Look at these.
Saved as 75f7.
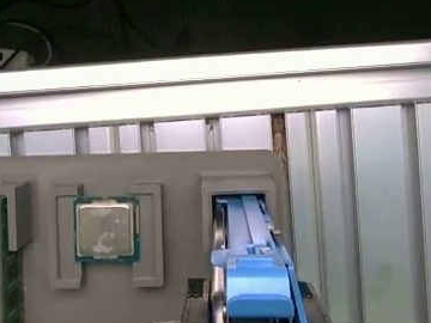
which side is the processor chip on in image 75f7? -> left
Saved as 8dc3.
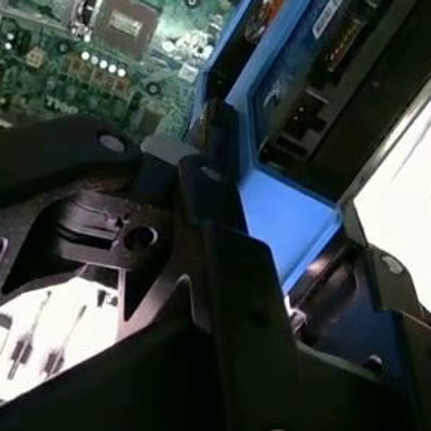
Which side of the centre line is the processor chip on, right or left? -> left
